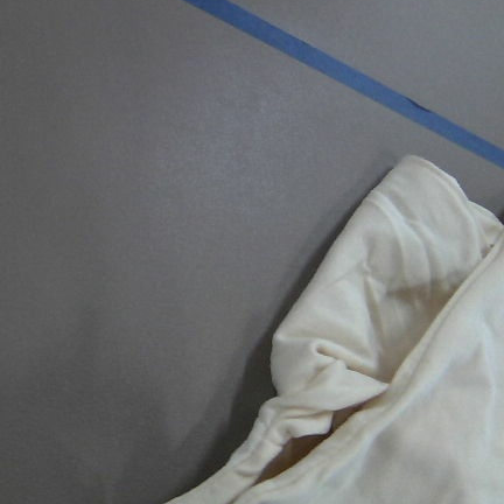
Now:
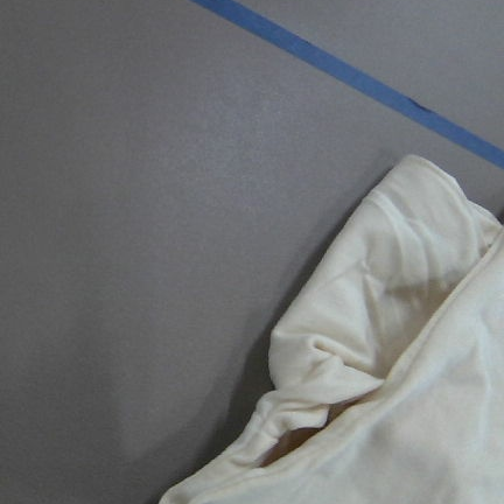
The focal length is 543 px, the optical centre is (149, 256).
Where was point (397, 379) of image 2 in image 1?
[402, 383]
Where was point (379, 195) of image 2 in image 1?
[379, 196]
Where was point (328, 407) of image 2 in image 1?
[332, 413]
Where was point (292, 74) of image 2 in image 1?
[289, 74]
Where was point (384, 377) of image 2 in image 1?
[388, 381]
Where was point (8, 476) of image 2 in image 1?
[7, 486]
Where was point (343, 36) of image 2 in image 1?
[340, 37]
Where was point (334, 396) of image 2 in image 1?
[338, 401]
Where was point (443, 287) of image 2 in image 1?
[446, 288]
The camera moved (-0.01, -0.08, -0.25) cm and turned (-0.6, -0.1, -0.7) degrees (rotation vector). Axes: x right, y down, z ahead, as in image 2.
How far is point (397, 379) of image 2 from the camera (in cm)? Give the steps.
Match in image 1: (402, 383)
Lens distortion: small
With the camera's turn undone = (402, 383) rotated by (0.6, 0.1, 0.7) degrees = (401, 380)
Disparity in x = 401 − 397 = 4 px, too small to triangulate
Estimated depth ≈ 19.3 cm
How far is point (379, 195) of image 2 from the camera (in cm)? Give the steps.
Match in image 1: (379, 196)
Lens distortion: small
With the camera's turn undone = (379, 196) rotated by (0.6, 0.1, 0.7) degrees = (381, 193)
Disparity in x = 381 − 379 = 2 px, too small to triangulate
Estimated depth ≈ 21.8 cm
